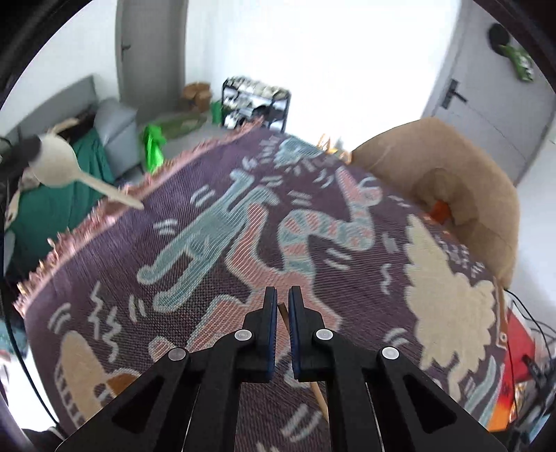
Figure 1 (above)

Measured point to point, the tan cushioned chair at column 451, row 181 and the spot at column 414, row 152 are 5.0 inches apart.
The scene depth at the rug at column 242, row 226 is 10.5 inches.
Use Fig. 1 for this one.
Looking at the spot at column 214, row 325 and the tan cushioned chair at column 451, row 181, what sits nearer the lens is the spot at column 214, row 325.
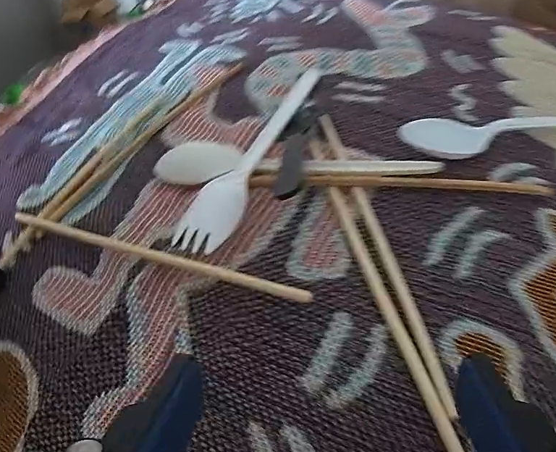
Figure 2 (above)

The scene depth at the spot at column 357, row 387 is 6.1 inches.
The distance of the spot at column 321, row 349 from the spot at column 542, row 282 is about 4.1 inches.
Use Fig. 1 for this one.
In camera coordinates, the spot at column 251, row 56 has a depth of 55.7 inches.
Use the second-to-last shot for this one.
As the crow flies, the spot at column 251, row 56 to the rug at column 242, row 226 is 79.6 inches.
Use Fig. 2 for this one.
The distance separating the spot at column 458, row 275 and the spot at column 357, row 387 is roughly 2.7 inches.
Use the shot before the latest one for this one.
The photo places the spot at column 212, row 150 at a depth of 13.9 inches.
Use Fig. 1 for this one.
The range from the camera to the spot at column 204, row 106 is 78.0 inches.
